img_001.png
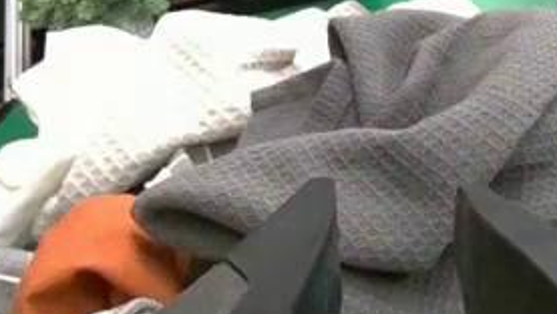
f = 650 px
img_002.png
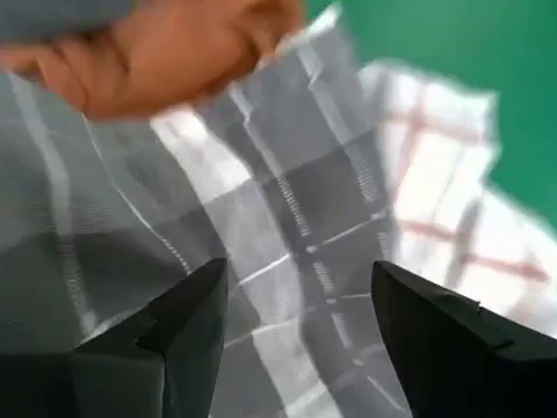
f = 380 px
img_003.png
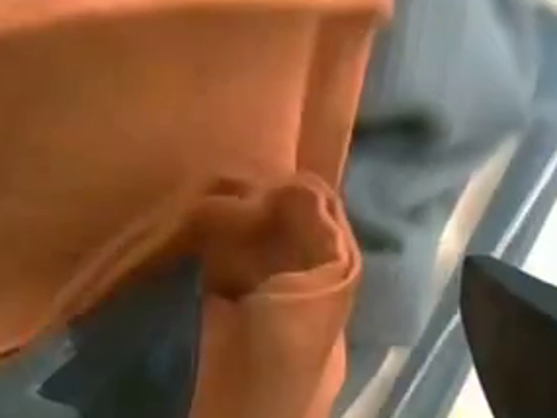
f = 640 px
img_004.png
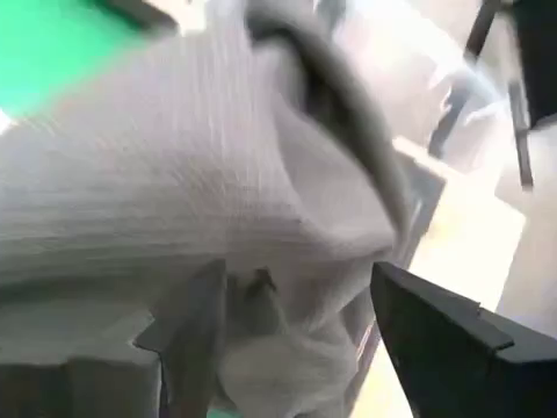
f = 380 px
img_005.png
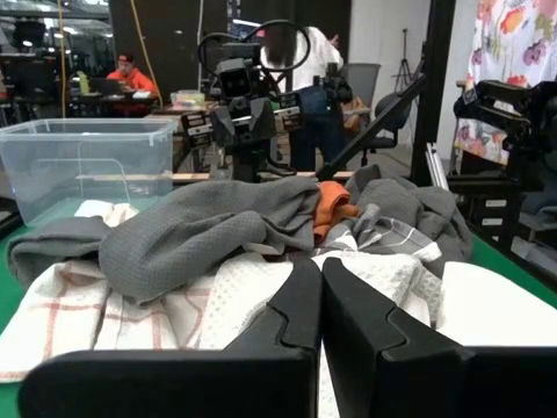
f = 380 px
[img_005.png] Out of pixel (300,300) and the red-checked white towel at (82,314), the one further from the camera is the red-checked white towel at (82,314).
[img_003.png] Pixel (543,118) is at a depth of 12 in.
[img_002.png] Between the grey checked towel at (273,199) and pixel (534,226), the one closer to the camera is the grey checked towel at (273,199).
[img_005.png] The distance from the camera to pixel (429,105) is 29 in.
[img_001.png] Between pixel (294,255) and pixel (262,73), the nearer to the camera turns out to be pixel (294,255).
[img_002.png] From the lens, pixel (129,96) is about 7 in away.
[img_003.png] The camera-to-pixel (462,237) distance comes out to 12 in.
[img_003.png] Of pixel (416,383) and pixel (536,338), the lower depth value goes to pixel (536,338).
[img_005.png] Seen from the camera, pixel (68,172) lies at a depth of 23 in.
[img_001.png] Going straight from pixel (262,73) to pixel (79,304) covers 7 in.
